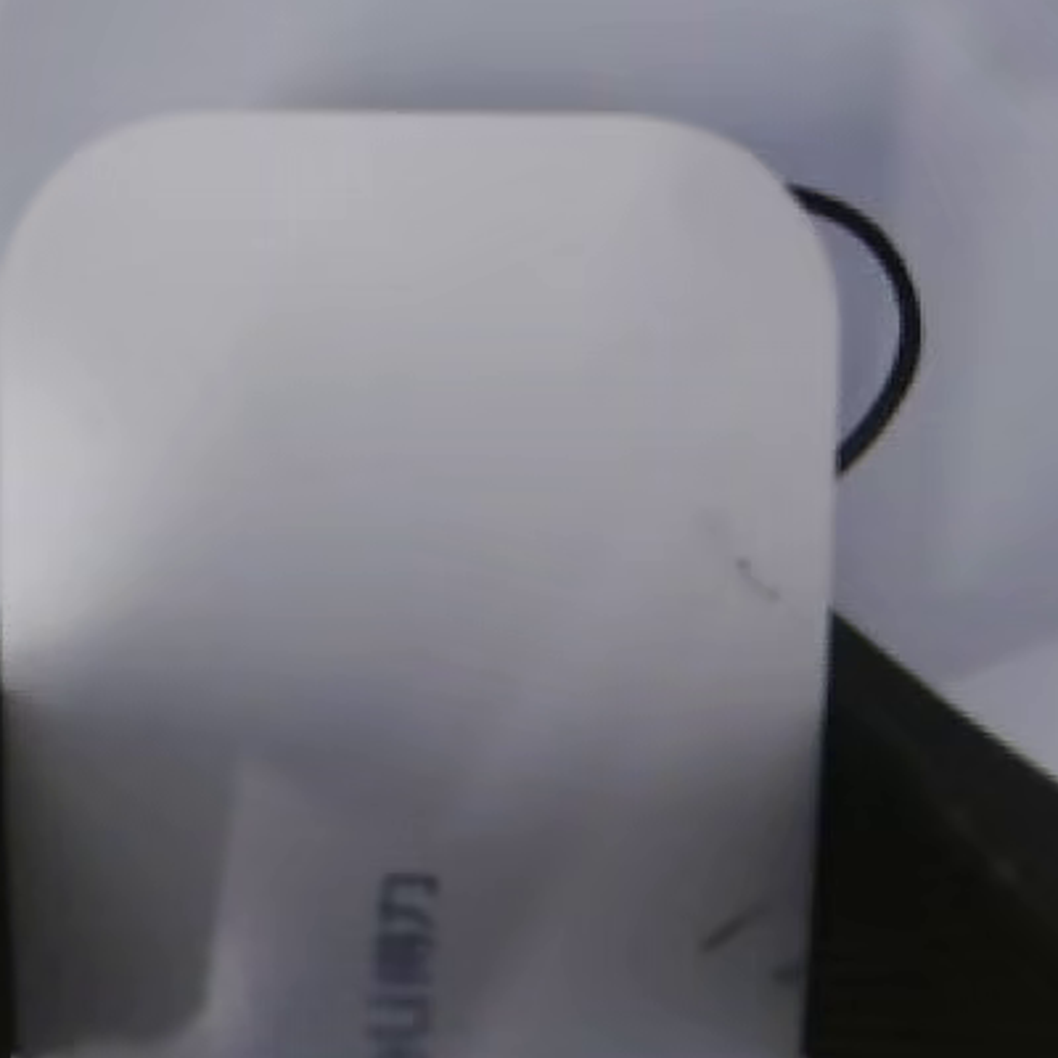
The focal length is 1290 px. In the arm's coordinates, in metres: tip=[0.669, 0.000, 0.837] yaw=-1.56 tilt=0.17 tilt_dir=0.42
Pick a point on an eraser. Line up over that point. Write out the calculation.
Eraser: at (413, 503)
Spot straight below the gripper: (405, 673)
Error right in the picture ≈ 0.002 m
Error up in the picture ≈ 0.024 m
Picture right, in the arm's axes = (cos(yaw), sin(yaw)) = (cos(-1.56), sin(-1.56)) = (0.011, -1.000)
Picture up, in the arm's axes = (-sin(yaw), cos(yaw)) = (1.000, 0.011)
Move = error right * picture right + error up * picture up = 0.002 * (0.011, -1.000) + 0.024 * (1.000, 0.011) = (0.024, -0.002) m
Target = tip + move = (0.669, 0.000) + (0.024, -0.002) = (0.693, -0.002) m
Distance to move = sqrt(0.024^2 + (-0.002)^2) = 0.024 m
Lined up before the move (within 0.02 m)? 0.024 >= 0.02, so no
